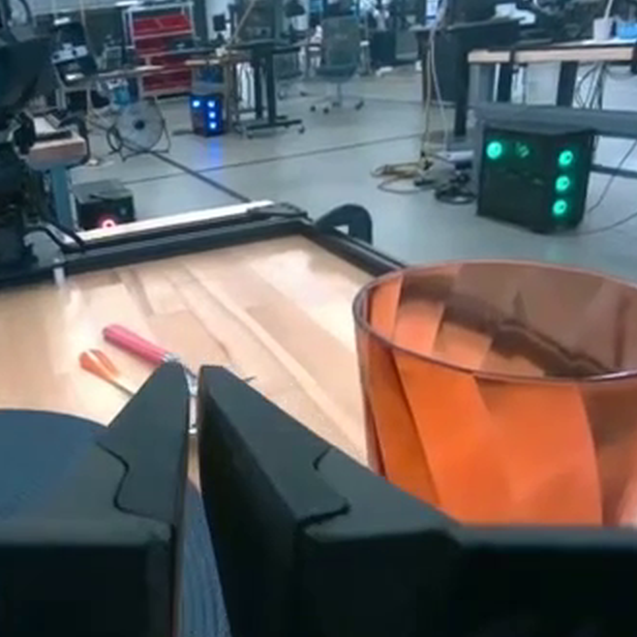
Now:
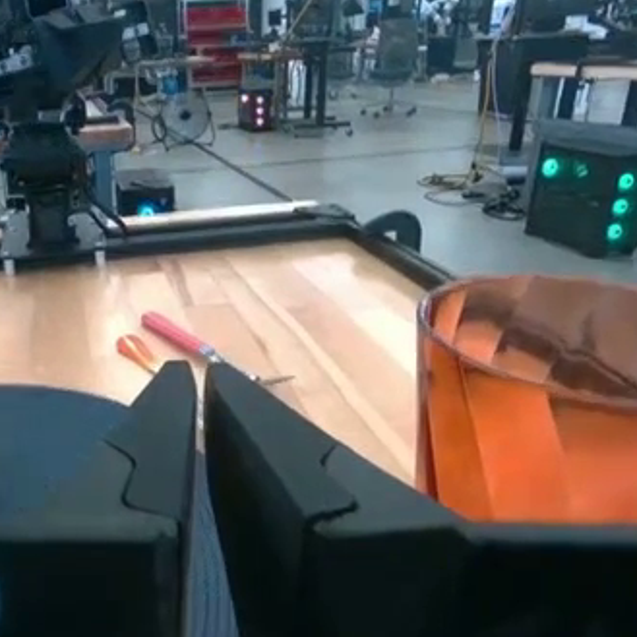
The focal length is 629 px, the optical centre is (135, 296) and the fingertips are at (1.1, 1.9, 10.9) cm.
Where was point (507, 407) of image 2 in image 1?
[442, 392]
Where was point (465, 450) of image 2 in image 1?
[407, 438]
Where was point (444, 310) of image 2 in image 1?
[380, 303]
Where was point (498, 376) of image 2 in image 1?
[431, 363]
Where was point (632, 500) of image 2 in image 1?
[564, 475]
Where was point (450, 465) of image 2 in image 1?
[396, 455]
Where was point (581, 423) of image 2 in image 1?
[512, 401]
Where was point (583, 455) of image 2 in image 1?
[517, 433]
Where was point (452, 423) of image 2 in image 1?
[392, 412]
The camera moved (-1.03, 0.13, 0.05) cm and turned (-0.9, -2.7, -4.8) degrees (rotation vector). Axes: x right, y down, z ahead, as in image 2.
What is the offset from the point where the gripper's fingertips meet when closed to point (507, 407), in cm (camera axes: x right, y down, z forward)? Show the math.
Match in image 1: (442, 392)
Lens distortion: small
Without the rotation = (442, 392) rotated by (0.9, 2.7, 4.8) degrees = (470, 411)
Parallax in x = 470 - 507 = -37 px
Pixels from centre = 470 - 135 = 335 px
Depth = (focal length * move right - pixels from centre * move ahead) / parallax = (629 * (-1.03) - 335 * 0.05) / (-37) = (-647.87 - 16.75) / (-37) = -664.62 / (-37) = 18.0 cm
Right of the camera ≈ 10.8 cm
Down from the camera ≈ 3.2 cm
From the fingertips = (right, down, depth) - fingertips = (10.8, 3.2, 18.0) - (1.1, 1.9, 10.9) = (9.7, 1.3, 7.1) cm
Would the fingertips close on that exact spot? no
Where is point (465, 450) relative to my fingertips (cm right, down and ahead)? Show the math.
Match in image 1: (407, 438)
Lens distortion: small
Without the rotation = (407, 438) rotated by (0.9, 2.7, 4.8) degrees = (429, 454)
Parallax in x = 429 - 465 = -36 px
Pixels from centre = 429 - 135 = 294 px
Depth = (focal length * move right - pixels from centre * move ahead) / parallax = (629 * (-1.03) - 294 * 0.05) / (-36) = (-647.87 - 14.7) / (-36) = -662.57 / (-36) = 18.4 cm
Right of the camera = (x - centre x) * depth / focal length = (465 - 135) * 18.4 / 629 = 9.7 cm
Down from the camera = (y - centre y) * depth / focal length = (450 - 296) * 18.4 / 629 = 4.5 cm
From the fingertips = (right, down, depth) - fingertips = (9.7, 4.5, 18.4) - (1.1, 1.9, 10.9) = (8.6, 2.6, 7.5) cm
Would the fingertips close on that exact spot? no
